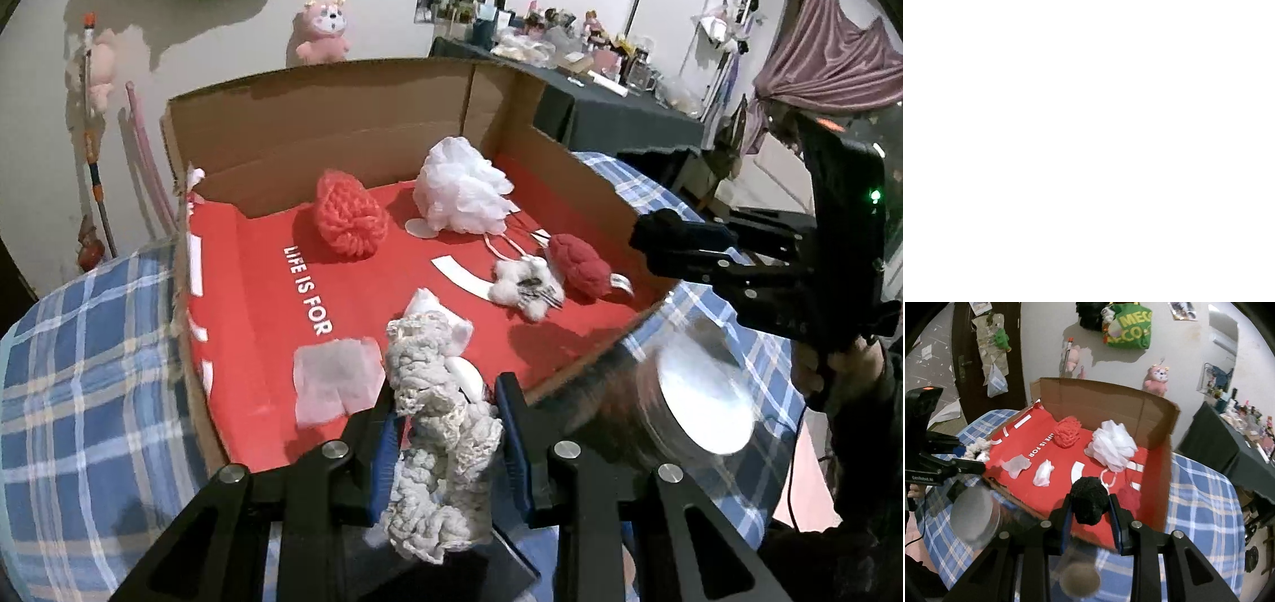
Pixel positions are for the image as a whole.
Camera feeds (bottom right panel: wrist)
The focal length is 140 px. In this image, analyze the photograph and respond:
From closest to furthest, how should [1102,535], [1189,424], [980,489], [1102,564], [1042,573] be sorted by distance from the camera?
1. [1042,573]
2. [980,489]
3. [1102,564]
4. [1102,535]
5. [1189,424]

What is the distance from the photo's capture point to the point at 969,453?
14.2 cm

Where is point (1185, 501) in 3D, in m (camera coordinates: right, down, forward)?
(0.195, 0.079, 0.234)

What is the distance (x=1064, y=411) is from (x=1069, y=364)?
912 mm

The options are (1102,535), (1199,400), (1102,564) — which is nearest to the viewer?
(1102,564)

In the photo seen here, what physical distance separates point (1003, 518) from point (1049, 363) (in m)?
1.46

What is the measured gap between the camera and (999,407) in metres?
1.17

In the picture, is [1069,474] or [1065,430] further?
[1065,430]

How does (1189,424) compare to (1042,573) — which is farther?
(1189,424)

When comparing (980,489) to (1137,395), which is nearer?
(980,489)

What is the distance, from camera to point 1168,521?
0.21 metres

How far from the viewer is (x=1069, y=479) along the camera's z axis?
261 millimetres

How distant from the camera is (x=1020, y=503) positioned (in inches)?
7.43

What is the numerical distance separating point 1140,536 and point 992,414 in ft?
2.09

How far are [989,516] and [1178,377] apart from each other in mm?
1242

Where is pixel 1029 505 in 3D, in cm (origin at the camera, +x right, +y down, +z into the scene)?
(-10.2, 7.2, 21.5)

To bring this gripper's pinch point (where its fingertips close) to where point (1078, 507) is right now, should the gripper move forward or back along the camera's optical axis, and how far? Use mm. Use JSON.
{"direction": "back", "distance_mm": 27}

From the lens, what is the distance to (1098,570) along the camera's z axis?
0.510ft

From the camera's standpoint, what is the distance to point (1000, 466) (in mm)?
266

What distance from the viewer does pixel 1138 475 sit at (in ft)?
0.92

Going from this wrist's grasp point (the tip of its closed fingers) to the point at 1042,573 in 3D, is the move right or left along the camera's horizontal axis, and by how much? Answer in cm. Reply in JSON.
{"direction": "left", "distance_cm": 2.1}

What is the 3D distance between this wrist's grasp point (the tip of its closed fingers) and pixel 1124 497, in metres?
0.10

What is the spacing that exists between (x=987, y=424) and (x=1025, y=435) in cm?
24.3

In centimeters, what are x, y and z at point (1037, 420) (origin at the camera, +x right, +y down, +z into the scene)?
(-14.4, -11.4, 36.0)

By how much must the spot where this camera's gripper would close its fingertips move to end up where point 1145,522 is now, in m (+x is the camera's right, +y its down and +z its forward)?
(0.081, 0.053, 0.057)

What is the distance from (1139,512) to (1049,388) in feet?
1.18

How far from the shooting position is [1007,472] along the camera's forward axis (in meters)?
0.26
